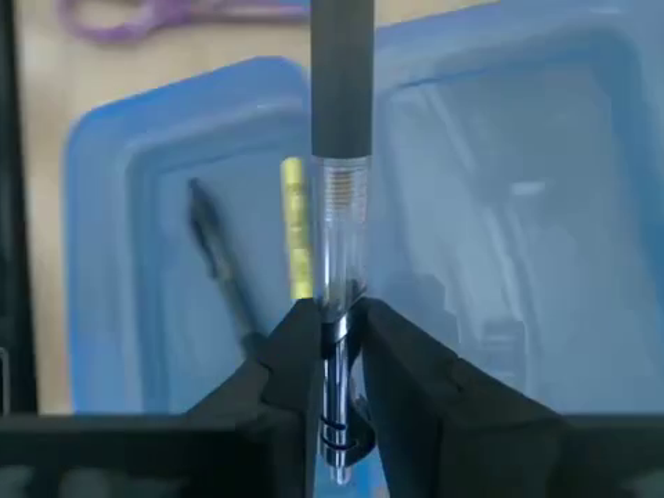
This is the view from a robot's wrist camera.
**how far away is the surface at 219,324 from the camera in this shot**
about 0.231 meters

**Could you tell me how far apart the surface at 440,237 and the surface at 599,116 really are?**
about 0.083 meters

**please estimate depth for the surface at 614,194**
about 0.191 meters

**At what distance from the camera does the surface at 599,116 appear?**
about 0.196 meters

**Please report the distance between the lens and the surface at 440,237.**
about 0.207 meters

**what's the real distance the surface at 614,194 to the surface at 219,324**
about 0.191 meters

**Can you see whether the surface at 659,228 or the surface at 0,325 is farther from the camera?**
the surface at 0,325

